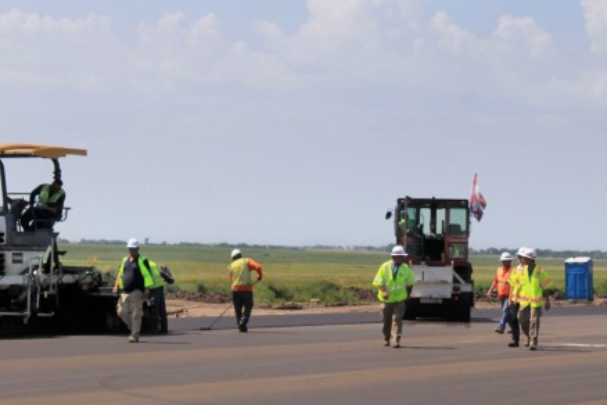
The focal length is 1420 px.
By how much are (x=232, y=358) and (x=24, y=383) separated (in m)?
4.93

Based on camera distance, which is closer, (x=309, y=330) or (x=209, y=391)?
(x=209, y=391)

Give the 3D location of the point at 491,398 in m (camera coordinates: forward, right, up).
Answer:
(15.34, 2.03, -2.12)

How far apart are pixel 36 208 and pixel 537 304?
30.5ft

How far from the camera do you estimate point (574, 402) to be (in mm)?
15067

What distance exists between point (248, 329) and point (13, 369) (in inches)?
455

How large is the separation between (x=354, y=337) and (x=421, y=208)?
10265 mm

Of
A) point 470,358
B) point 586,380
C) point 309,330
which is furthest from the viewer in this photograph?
point 309,330

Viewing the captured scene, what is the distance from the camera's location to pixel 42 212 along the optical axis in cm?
2628

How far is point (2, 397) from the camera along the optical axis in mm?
14488

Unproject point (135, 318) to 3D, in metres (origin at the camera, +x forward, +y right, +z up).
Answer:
(24.09, -2.87, -1.97)

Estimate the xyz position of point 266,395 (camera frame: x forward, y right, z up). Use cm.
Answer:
(1522, -39, -207)

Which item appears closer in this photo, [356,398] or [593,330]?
[356,398]

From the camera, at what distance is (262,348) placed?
74.6ft

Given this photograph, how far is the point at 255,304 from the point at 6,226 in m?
18.6

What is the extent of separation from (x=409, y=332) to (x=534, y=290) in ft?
17.2

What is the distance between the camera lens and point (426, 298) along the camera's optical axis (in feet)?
115

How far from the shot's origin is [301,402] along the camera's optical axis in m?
14.6

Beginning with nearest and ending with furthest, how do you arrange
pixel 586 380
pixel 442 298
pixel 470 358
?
1. pixel 586 380
2. pixel 470 358
3. pixel 442 298

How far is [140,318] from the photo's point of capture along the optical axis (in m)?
24.1

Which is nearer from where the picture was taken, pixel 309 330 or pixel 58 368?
pixel 58 368

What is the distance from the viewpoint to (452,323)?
33.7 metres

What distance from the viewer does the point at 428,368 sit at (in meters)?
19.4
